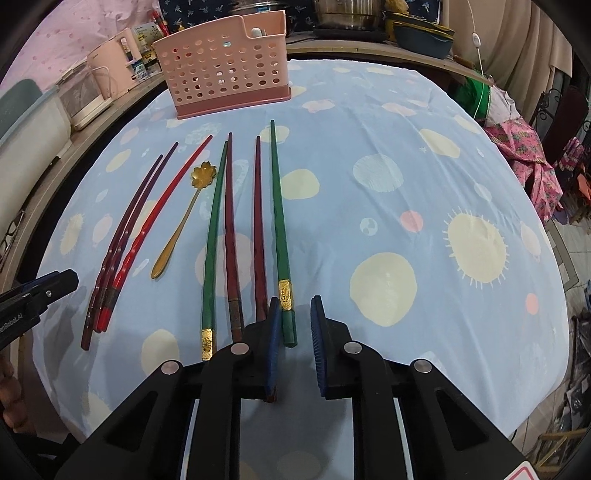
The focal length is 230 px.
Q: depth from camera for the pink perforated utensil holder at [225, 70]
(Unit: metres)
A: roughly 0.228 m
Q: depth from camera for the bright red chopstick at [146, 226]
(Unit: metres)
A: roughly 0.173 m
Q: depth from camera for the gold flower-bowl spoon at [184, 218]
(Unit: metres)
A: roughly 0.177 m
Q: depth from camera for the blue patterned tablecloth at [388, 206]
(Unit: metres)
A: roughly 0.164 m
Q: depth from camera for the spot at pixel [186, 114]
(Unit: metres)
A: roughly 0.282 m
